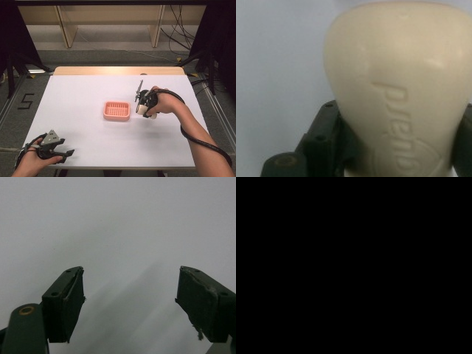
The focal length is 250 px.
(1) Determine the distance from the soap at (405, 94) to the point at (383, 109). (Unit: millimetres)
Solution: 8 mm.
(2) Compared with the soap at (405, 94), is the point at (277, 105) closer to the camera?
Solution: No.
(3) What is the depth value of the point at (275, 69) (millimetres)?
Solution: 165 mm.
